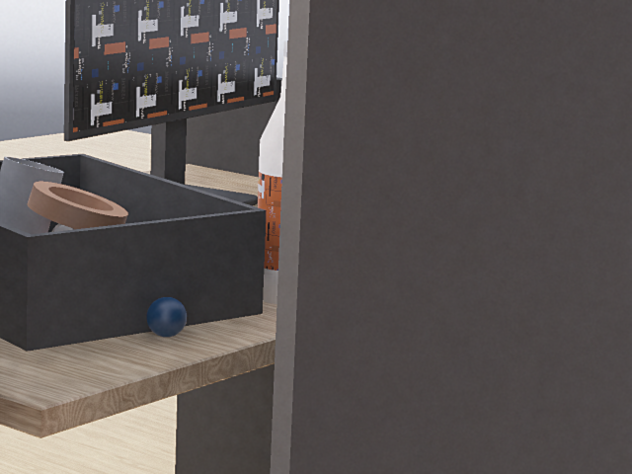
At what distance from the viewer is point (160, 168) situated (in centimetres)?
244.6

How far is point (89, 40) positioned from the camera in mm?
2223

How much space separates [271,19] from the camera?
2628 mm

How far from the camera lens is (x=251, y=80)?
8.536ft

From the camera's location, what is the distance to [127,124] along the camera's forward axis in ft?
7.641

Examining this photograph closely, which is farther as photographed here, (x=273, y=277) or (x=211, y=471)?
(x=211, y=471)

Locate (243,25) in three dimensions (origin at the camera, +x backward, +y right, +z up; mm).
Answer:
(-2558, -110, 322)

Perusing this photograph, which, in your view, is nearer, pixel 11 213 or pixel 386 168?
pixel 386 168

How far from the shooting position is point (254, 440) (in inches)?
111.05

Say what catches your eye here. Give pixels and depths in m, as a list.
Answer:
- monitor [166,69]: 2.392 m

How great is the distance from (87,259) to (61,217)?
107 millimetres

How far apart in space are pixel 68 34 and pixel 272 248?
45.8cm

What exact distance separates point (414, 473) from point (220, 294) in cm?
42.9

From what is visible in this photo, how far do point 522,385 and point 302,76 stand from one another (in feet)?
1.611

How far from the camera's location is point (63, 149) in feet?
25.044

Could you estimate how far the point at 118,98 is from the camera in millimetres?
2299

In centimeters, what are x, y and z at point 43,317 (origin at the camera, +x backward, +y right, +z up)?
(-172.9, -27.9, -8.3)

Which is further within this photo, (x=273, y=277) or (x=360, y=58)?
(x=273, y=277)
